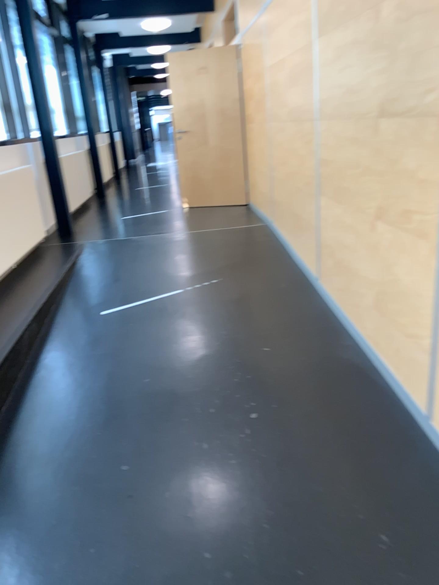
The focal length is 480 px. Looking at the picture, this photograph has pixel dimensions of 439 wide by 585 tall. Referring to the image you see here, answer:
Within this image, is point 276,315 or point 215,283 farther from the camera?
point 215,283

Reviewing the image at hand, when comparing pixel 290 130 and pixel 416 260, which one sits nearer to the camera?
pixel 416 260

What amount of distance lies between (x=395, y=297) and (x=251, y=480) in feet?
3.58

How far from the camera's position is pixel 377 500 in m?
1.84

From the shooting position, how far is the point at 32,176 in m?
4.85

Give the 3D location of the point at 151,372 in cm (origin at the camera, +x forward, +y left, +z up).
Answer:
(278, 39, -50)

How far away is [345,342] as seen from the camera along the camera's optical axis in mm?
2932

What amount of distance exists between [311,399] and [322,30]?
224 centimetres

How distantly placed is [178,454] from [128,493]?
0.28 metres

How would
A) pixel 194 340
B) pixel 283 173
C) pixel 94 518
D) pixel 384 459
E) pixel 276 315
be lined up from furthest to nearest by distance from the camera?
1. pixel 283 173
2. pixel 276 315
3. pixel 194 340
4. pixel 384 459
5. pixel 94 518

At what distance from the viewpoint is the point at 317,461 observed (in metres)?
2.05

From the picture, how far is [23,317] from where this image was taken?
3.12 metres

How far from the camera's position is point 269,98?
184 inches

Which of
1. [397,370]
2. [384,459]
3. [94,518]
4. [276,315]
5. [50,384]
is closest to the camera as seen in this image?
[94,518]

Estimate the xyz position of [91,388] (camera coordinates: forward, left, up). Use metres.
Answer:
(2.67, 0.70, -0.57)

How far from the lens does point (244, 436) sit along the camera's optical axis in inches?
88.0

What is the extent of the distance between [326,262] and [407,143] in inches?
54.5

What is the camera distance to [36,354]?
303 cm

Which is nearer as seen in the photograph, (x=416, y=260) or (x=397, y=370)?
(x=416, y=260)

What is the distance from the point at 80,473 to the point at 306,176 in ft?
8.41

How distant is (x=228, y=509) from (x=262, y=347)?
4.00ft

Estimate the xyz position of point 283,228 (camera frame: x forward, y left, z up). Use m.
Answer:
(4.55, -0.61, 0.54)

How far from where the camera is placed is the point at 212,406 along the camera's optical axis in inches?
96.7
